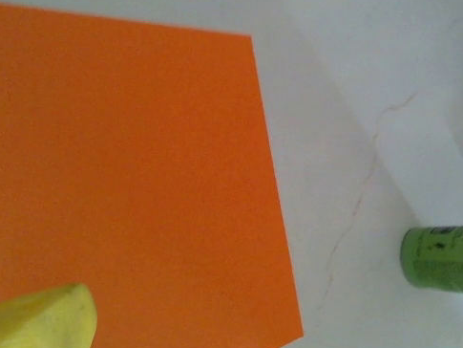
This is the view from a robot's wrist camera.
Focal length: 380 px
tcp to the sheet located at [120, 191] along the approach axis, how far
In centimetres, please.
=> 9.0
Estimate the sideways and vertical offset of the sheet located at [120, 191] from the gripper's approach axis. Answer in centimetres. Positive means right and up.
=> [-7.8, -2.1]
